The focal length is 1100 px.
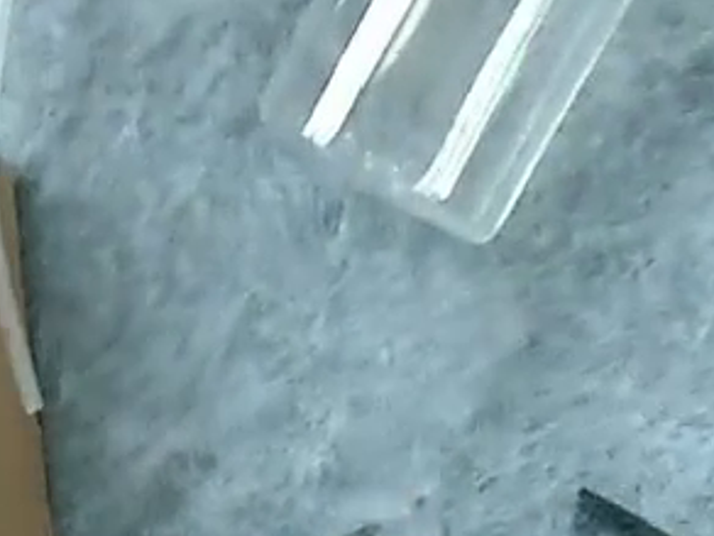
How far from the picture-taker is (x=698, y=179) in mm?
177

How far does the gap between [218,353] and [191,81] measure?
0.160 feet

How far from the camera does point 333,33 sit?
0.197 meters

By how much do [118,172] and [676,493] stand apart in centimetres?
11.5

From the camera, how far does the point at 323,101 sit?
198mm

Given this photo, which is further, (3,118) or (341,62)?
(3,118)

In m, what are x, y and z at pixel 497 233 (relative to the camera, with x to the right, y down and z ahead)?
(0.024, -0.006, 0.188)

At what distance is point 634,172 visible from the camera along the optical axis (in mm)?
180

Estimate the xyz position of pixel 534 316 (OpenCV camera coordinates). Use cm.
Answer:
(3.0, 0.8, 18.6)

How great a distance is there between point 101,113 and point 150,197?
0.018 m

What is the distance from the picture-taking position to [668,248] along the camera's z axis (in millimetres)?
179

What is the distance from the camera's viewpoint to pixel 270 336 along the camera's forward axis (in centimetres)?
20.1

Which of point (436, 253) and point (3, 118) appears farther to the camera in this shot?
point (3, 118)

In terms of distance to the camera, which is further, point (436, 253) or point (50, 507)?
point (50, 507)

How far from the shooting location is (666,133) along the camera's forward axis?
17.9 cm

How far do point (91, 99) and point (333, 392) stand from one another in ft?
0.229

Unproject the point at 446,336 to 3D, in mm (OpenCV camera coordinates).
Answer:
(15, 12, 191)

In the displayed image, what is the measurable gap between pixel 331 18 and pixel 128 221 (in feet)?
0.172

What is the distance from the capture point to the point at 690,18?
178 millimetres

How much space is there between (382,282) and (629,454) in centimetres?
5.2

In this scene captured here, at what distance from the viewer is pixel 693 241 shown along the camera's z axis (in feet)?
0.582
